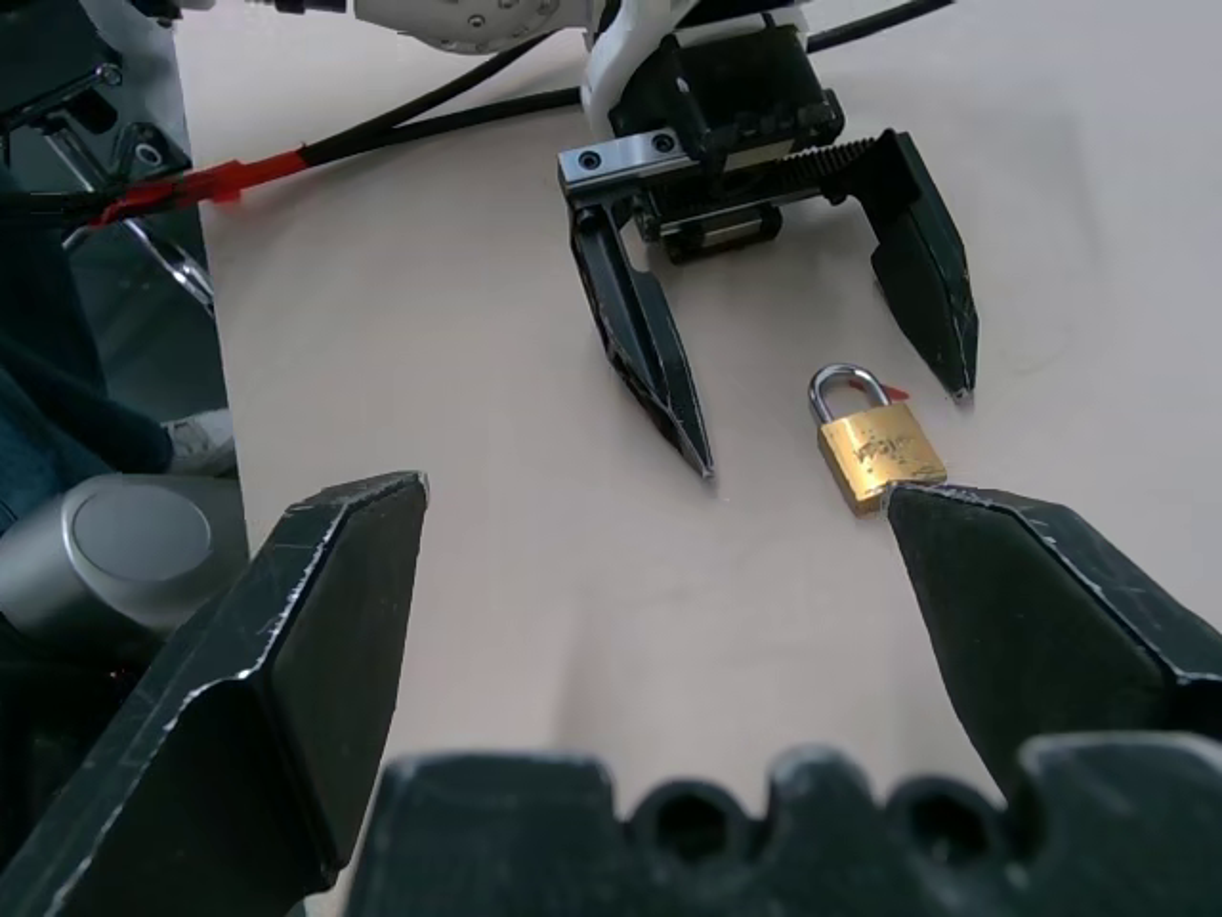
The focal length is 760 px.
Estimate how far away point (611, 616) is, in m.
0.165
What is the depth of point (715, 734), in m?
0.149
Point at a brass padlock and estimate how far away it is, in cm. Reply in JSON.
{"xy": [875, 447], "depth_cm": 17.9}
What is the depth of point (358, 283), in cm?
22.9
